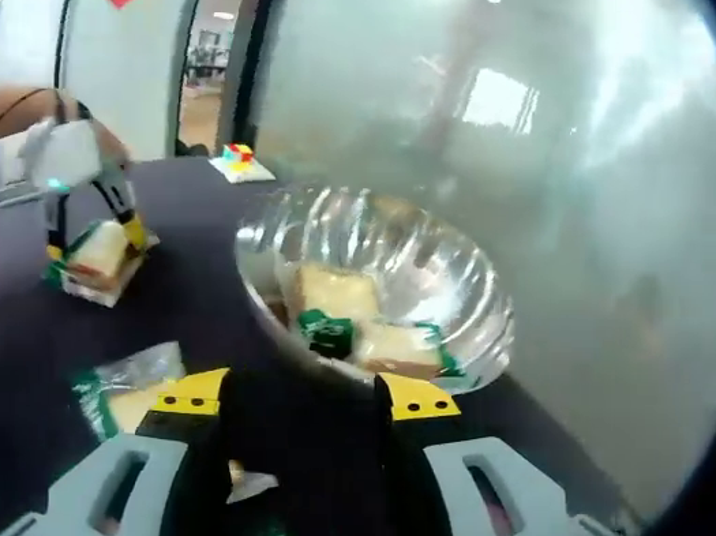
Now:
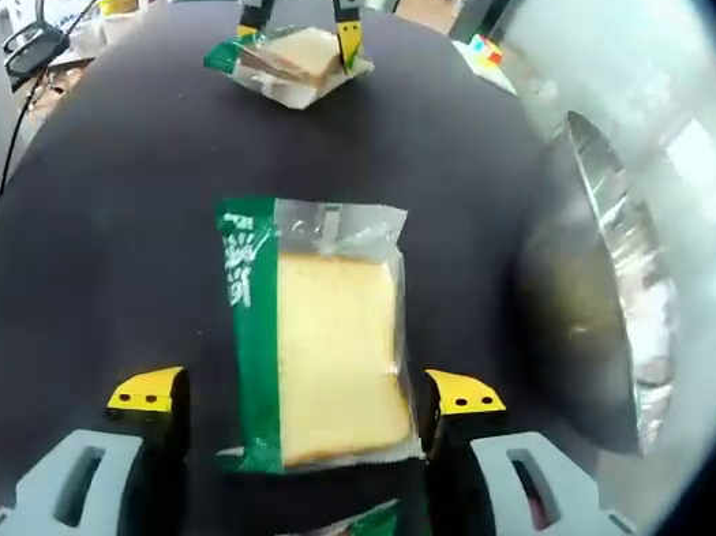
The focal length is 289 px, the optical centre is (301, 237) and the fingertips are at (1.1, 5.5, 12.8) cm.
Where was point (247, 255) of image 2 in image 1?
[94, 404]
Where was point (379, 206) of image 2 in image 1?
[162, 344]
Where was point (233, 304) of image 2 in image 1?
[96, 433]
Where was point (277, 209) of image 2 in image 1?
[100, 372]
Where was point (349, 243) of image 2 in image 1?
[150, 374]
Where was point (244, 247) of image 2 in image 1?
[91, 400]
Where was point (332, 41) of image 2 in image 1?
[120, 235]
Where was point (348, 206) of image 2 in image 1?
[141, 353]
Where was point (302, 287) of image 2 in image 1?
[125, 411]
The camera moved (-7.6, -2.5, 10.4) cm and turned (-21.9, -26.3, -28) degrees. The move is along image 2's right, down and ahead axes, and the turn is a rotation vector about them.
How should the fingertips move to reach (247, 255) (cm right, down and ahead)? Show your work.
Match in image 1: (94, 404)
Lens distortion: too large to triangulate
Estimated depth: about 14.3 cm
Right of the camera = (x - centre x) * depth / focal length = (247 - 301) * 14.3 / 289 = -2.7 cm
Down from the camera = (y - centre y) * depth / focal length = (255 - 237) * 14.3 / 289 = 0.9 cm
Offset = (right, down, depth) - fingertips = (-2.7, 0.9, 14.3) - (1.1, 5.5, 12.8) = (-3.8, -4.6, 1.5) cm
Between the fingers? no
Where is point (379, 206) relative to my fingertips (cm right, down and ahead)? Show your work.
Match in image 1: (162, 344)
Lens distortion: too large to triangulate
Estimated depth: about 18.8 cm
Right of the camera: about 5.3 cm
Down from the camera: about -2.1 cm
Offset = (right, down, depth) - fingertips = (5.3, -2.1, 18.8) - (1.1, 5.5, 12.8) = (4.2, -7.6, 6.0) cm
Between the fingers? no
